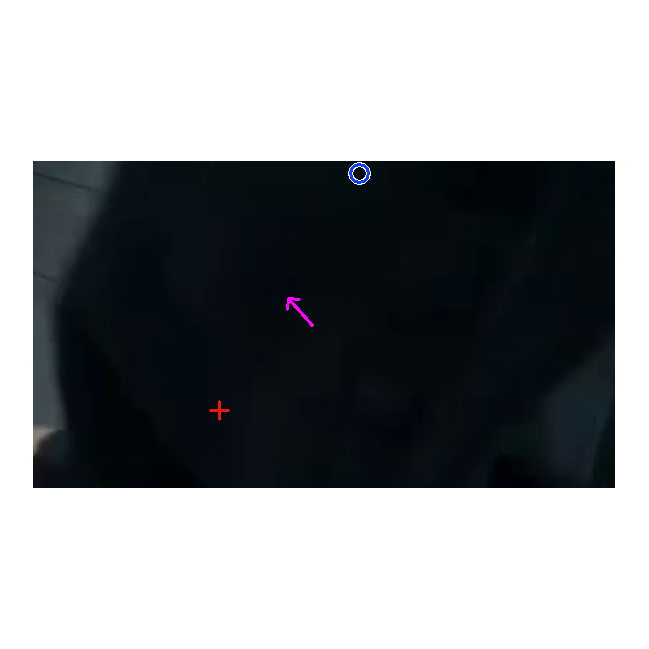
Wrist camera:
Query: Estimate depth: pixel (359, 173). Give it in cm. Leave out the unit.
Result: 8.7
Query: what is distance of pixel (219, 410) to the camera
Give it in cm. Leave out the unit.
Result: 8.6
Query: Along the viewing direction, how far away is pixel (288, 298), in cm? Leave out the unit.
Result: 8.8
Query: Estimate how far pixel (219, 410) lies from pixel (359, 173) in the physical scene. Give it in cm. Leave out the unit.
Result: 3.9
